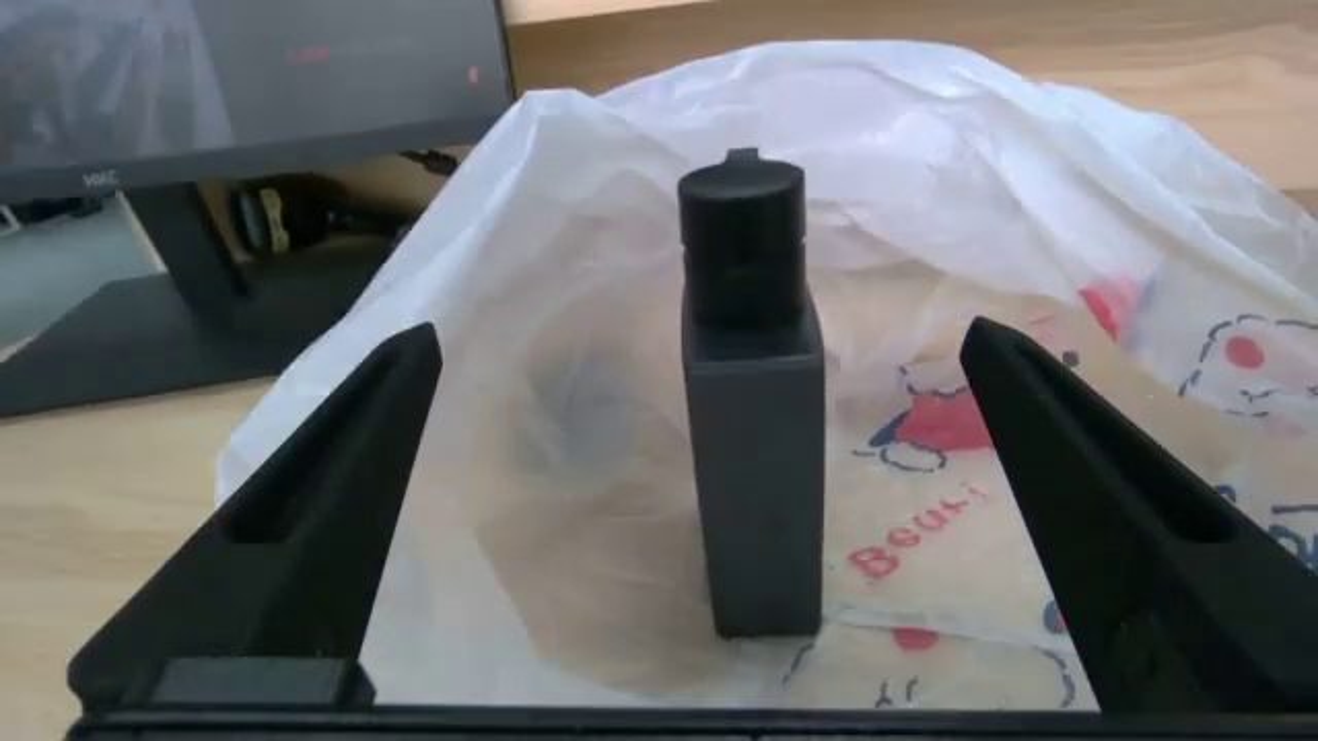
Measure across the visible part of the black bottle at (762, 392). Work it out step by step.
True size ≈ 3.3 cm
Opposite edges: (686, 396), (822, 390)
Apparent size = √((822 − 686)² + (396 − 390)²) = 136 px
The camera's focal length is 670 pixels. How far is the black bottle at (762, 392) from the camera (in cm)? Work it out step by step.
Distance from the camera = focal length × true size ÷ apparent size = 670 × 3.3 ÷ 136 = 16.3 cm
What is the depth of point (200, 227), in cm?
43.0
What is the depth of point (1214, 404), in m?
0.23
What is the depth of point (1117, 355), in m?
0.26
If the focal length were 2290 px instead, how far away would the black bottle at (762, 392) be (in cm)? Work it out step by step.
Distance from the camera = focal length × true size ÷ apparent size = 2290 × 3.3 ÷ 136 = 55.6 cm
